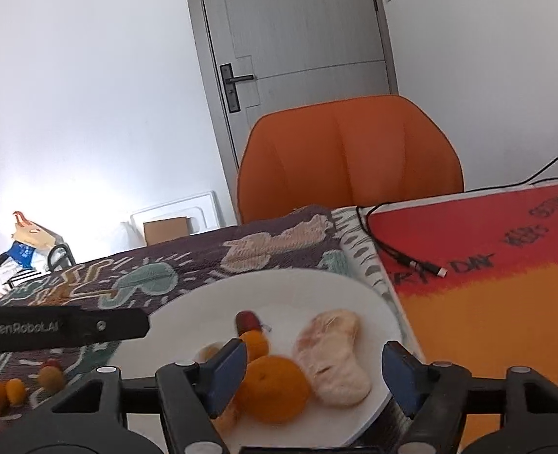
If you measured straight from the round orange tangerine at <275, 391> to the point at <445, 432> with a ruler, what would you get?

0.14 m

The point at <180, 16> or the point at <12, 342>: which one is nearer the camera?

the point at <12, 342>

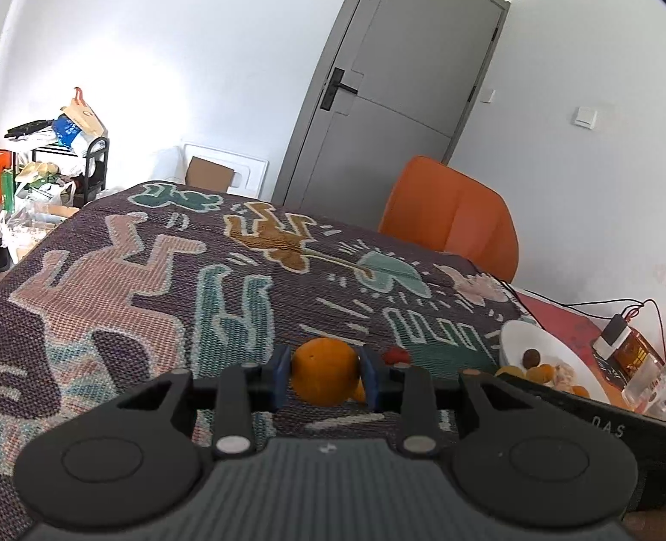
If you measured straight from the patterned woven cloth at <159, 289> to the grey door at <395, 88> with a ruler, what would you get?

1.65 m

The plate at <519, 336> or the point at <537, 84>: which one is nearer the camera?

the plate at <519, 336>

